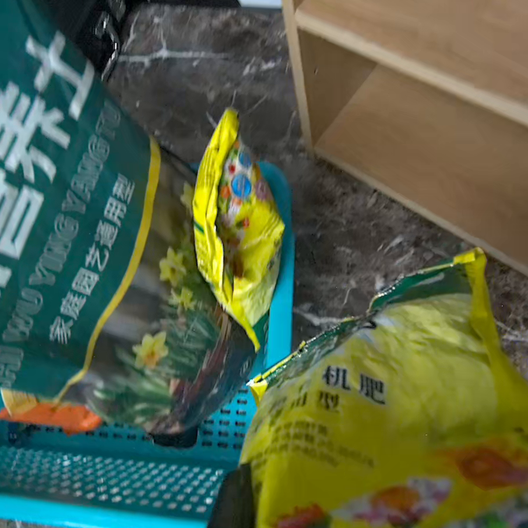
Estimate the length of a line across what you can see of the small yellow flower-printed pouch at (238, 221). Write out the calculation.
True span ≈ 14.8 cm
Endpoints: (229, 109), (247, 333)
Apparent span = sqrt((247 - 229)^2 + (333 - 109)^2) = 225 px
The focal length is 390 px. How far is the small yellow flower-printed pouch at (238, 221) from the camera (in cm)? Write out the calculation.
Distance from the camera = focal length * true span / apparent span = 390 * 14.8 / 225 = 25.7 cm
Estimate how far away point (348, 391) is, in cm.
9.2
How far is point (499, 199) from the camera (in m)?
0.36
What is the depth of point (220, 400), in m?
0.31
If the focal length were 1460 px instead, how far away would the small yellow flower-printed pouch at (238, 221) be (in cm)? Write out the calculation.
Distance from the camera = focal length * true span / apparent span = 1460 * 14.8 / 225 = 96.0 cm
